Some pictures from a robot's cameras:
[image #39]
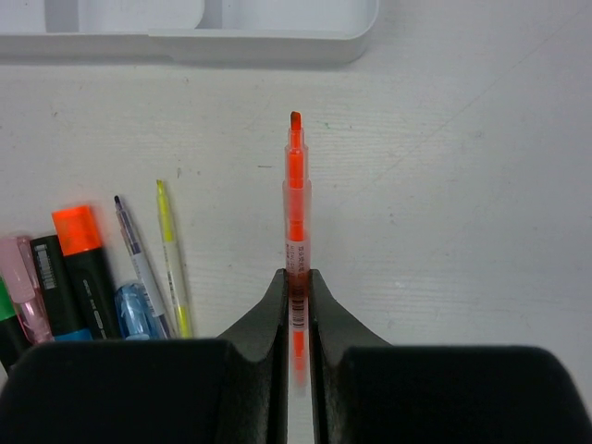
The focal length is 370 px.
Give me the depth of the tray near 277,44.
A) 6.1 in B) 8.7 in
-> B
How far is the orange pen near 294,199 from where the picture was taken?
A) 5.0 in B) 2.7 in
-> A
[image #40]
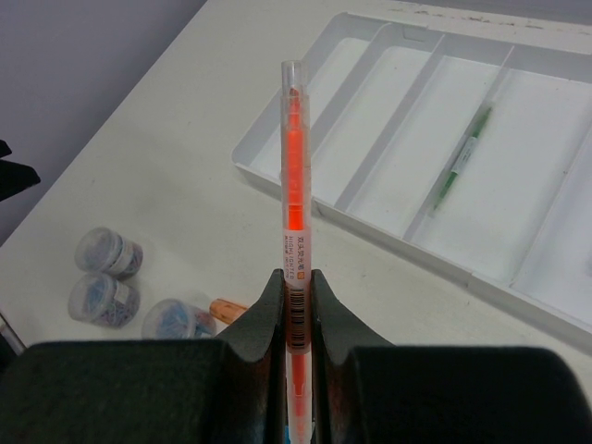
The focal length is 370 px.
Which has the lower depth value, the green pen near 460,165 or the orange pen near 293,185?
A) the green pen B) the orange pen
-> B
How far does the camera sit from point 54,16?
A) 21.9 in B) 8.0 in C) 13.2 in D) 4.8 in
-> A
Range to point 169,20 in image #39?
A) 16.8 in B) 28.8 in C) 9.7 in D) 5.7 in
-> C
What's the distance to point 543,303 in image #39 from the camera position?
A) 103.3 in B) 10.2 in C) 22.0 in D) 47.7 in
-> B
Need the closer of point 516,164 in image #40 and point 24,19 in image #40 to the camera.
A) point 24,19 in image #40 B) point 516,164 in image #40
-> B
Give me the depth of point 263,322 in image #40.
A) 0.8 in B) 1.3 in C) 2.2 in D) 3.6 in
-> D
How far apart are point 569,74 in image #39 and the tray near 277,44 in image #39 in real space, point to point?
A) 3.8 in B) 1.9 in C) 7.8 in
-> C
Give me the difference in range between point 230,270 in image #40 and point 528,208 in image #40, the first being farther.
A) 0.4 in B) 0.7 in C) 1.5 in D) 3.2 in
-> D
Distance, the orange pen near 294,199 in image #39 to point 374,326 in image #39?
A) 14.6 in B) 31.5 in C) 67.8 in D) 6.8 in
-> D
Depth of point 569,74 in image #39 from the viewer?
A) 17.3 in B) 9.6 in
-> B
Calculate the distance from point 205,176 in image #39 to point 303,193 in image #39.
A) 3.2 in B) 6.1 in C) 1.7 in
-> B
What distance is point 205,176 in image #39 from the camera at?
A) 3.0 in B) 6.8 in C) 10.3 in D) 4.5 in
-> C
